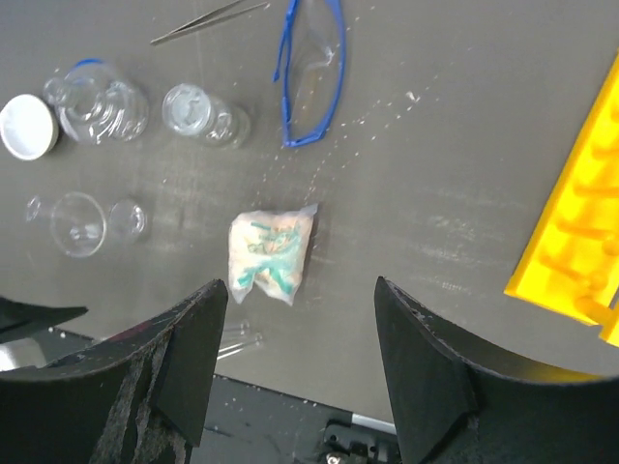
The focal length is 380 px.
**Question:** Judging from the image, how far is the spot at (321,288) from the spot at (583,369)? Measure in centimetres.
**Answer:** 24.9

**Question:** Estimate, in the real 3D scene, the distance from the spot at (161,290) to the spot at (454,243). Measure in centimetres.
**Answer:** 30.3

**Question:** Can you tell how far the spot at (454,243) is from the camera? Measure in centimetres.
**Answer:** 34.8

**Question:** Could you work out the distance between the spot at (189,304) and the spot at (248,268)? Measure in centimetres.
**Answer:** 23.6

